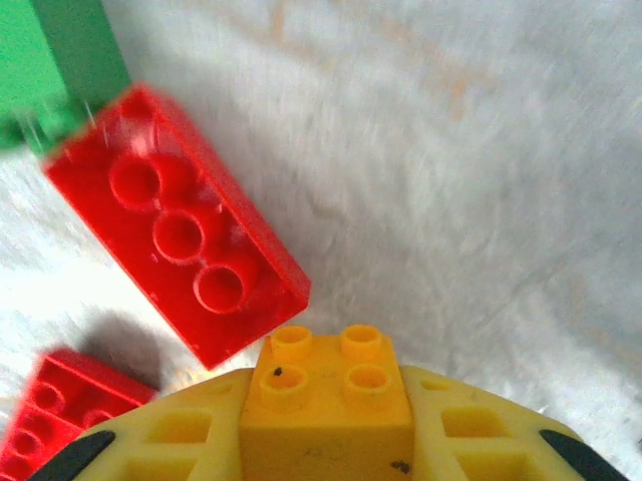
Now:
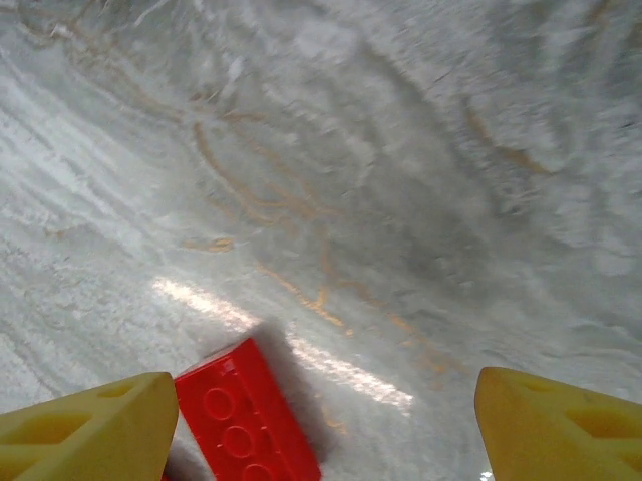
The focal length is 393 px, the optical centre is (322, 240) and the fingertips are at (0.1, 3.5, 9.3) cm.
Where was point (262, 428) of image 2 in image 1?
[216, 209]
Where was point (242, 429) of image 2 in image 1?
[182, 214]
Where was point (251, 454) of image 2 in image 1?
[204, 254]
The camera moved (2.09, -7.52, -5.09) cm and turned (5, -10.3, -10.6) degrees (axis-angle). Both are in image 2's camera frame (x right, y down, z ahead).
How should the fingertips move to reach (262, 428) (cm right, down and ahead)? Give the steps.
Match in image 1: (216, 209)
Lens distortion: small
Corrected for the turn = (216, 209) rotated by (-5, 10.3, 10.6) degrees = (293, 232)
Disparity in y = 232 - 428 = -196 px
Pixels from centre = 232 - 240 = -8 px
Depth = (focal length * move down - pixels from centre * move ahead) / disparity = (393 * (-7.52) - (-8) * (-5.09)) / (-196) = (-2955.36 - 40.72) / (-196) = -2996.08 / (-196) = 15.3 cm
Right of the camera = (x - centre x) * depth / focal length = (262 - 322) * 15.3 / 393 = -2.3 cm
Down from the camera = (y - centre y) * depth / focal length = (428 - 240) * 15.3 / 393 = 7.3 cm
From the fingertips = (right, down, depth) - fingertips = (-2.3, 7.3, 15.3) - (0.1, 3.5, 9.3) = (-2.4, 3.8, 6.0) cm
Is that point where the fingertips would close? no
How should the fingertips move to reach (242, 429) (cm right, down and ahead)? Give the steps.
Match in image 1: (182, 214)
Lens distortion: small
Corrected for the turn = (182, 214) rotated by (-5, 10.3, 10.6) degrees = (261, 231)
Disparity in y = 231 - 429 = -198 px
Pixels from centre = 231 - 240 = -9 px
Depth = (focal length * move down - pixels from centre * move ahead) / disparity = (393 * (-7.52) - (-9) * (-5.09)) / (-198) = (-2955.36 - 45.81) / (-198) = -3001.17 / (-198) = 15.2 cm
Right of the camera = (x - centre x) * depth / focal length = (242 - 322) * 15.2 / 393 = -3.1 cm
Down from the camera = (y - centre y) * depth / focal length = (429 - 240) * 15.2 / 393 = 7.3 cm
From the fingertips = (right, down, depth) - fingertips = (-3.1, 7.3, 15.2) - (0.1, 3.5, 9.3) = (-3.2, 3.8, 5.9) cm
Is that point where the fingertips would close? no
